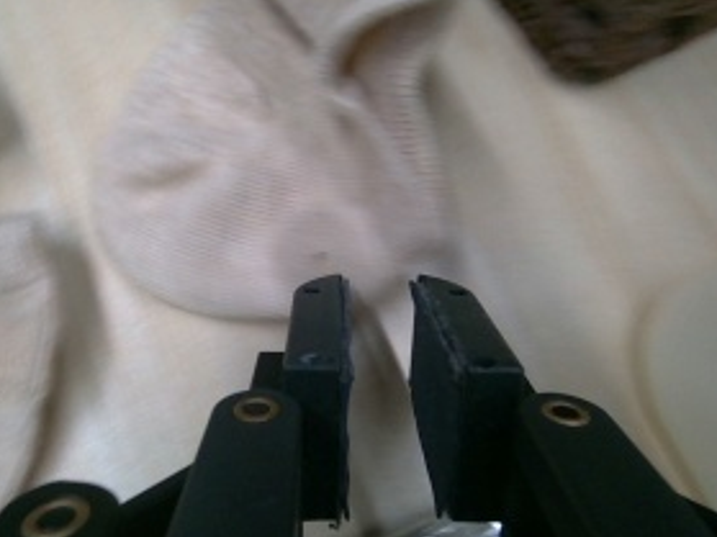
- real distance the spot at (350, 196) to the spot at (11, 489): 82 mm.
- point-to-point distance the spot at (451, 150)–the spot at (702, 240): 64 mm.
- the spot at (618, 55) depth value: 135 mm.
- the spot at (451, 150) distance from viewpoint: 136 mm.
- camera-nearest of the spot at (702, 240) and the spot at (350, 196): The spot at (350, 196).
